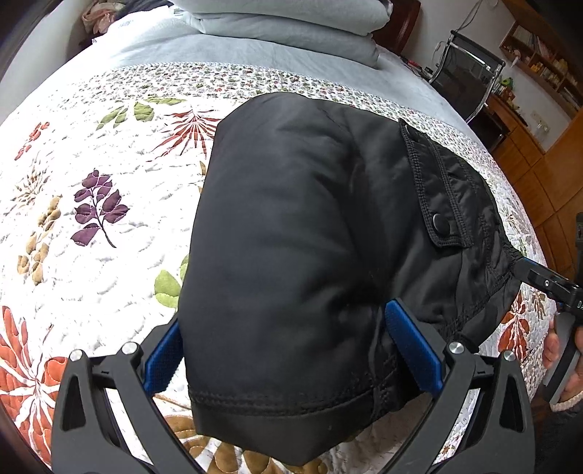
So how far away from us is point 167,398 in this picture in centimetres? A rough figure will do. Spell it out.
ten centimetres

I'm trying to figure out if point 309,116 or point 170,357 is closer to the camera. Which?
point 170,357

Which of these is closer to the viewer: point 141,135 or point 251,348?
point 251,348

